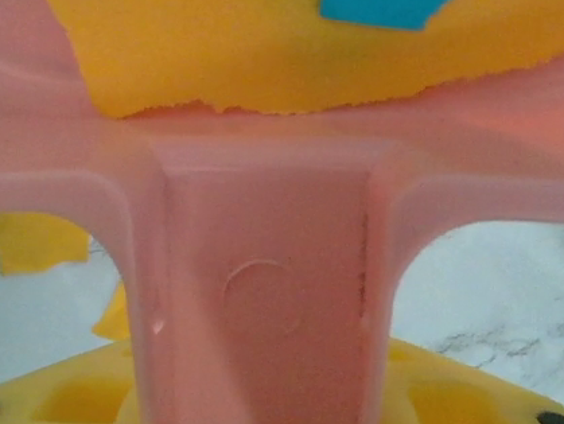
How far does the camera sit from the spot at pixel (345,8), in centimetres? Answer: 7.0 centimetres
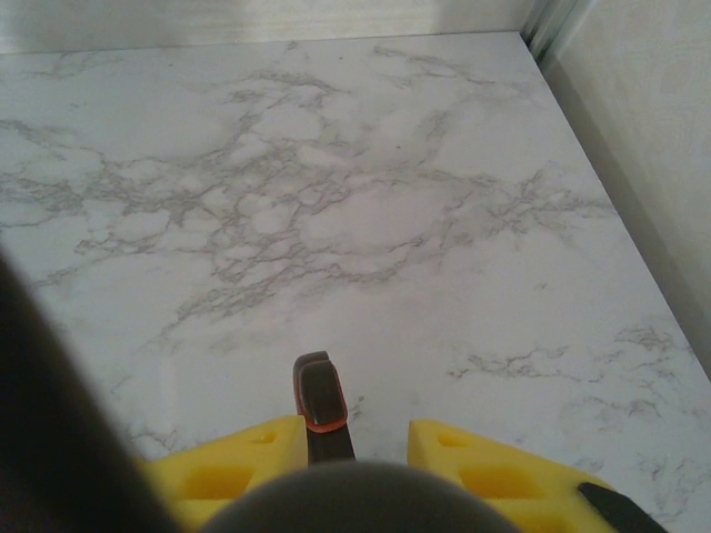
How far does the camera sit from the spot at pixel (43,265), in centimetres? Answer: 29.9 centimetres
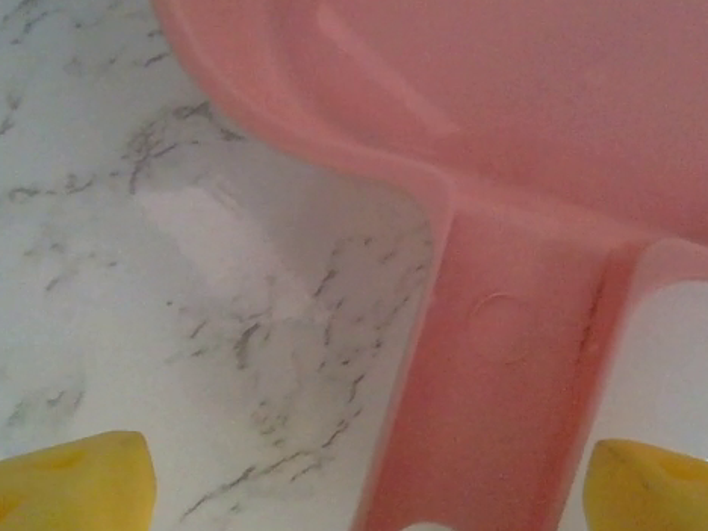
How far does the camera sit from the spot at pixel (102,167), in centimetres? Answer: 12.1 centimetres
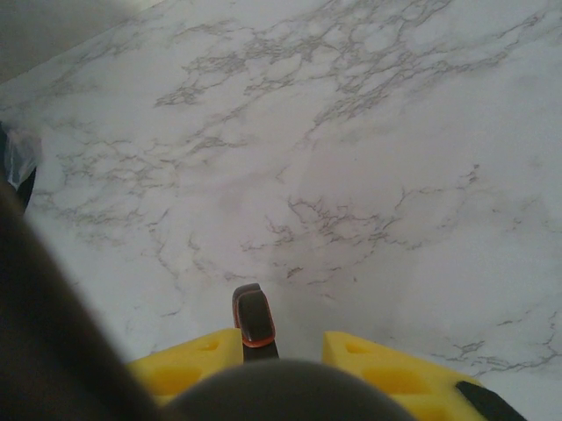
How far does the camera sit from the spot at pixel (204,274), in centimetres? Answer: 30.5 centimetres
